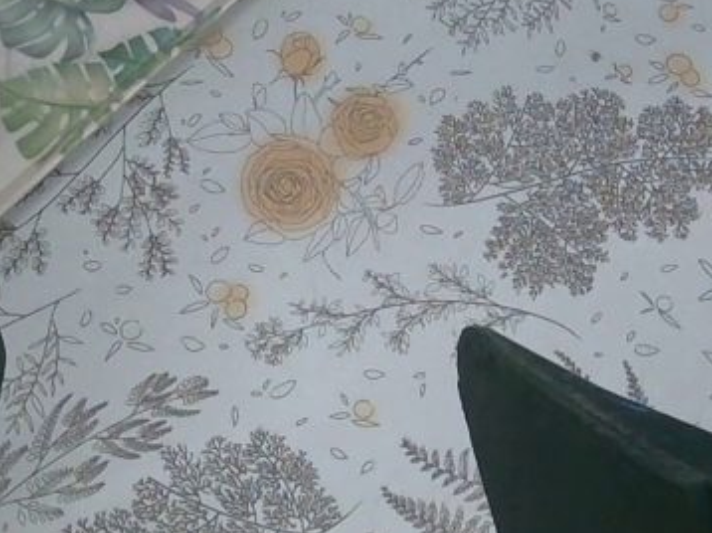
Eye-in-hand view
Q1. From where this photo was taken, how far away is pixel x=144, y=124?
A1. 30.5cm

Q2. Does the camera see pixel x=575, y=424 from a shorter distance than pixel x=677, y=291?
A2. yes

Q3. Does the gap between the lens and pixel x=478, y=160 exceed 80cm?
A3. no

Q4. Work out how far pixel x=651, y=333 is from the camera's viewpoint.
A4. 33.6cm

